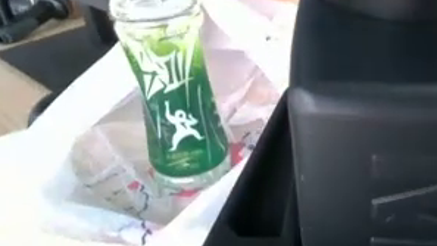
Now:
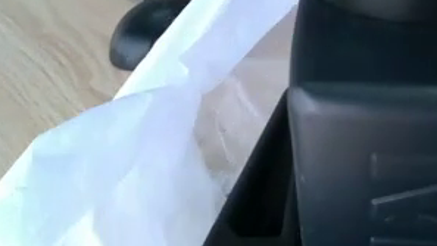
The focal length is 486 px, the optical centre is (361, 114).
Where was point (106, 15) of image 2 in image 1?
[29, 103]
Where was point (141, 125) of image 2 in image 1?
[36, 144]
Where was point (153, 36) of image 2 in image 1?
hidden
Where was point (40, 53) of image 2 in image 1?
out of view
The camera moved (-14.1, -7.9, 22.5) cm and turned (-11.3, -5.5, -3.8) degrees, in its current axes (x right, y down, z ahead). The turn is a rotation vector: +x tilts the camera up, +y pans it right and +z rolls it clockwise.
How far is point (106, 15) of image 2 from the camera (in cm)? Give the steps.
Same point in image 1: (29, 103)
Lens distortion: small
With the camera's turn undone = (29, 103) rotated by (11.3, 5.5, 3.8) degrees = (90, -11)
Disparity in y = -11 − 15 = -26 px
Pixels from centre = -11 − 114 = -125 px
Depth = (focal length × move down − pixels from centre × move ahead) ÷ disparity = (486 × (-7.9) − (-125) × 22.5) ÷ (-26) = (-3839.4 − (-2812.5)) ÷ (-26) = -1026.9 ÷ (-26) = 39.5 cm
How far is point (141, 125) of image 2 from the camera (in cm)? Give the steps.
Same point in image 1: (36, 144)
Lens distortion: small
With the camera's turn undone = (36, 144) rotated by (11.3, 5.5, 3.8) degrees = (98, 29)
Disparity in y = 29 − 125 = -96 px
Pixels from centre = 29 − 114 = -85 px
Depth = (focal length × move down − pixels from centre × move ahead) ÷ disparity = (486 × (-7.9) − (-85) × 22.5) ÷ (-96) = (-3839.4 − (-1912.5)) ÷ (-96) = -1926.9 ÷ (-96) = 20.1 cm
